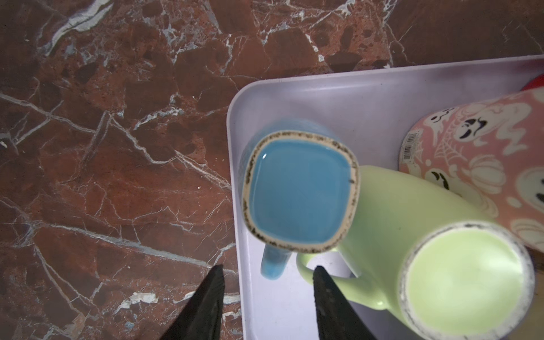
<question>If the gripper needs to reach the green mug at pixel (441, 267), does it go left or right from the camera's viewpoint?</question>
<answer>Right.</answer>
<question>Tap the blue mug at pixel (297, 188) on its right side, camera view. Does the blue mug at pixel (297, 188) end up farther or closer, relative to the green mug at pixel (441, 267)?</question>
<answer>Farther.</answer>
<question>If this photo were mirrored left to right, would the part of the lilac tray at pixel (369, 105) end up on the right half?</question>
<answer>No.</answer>
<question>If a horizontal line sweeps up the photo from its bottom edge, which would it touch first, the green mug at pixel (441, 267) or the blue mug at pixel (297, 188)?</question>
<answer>The green mug.</answer>
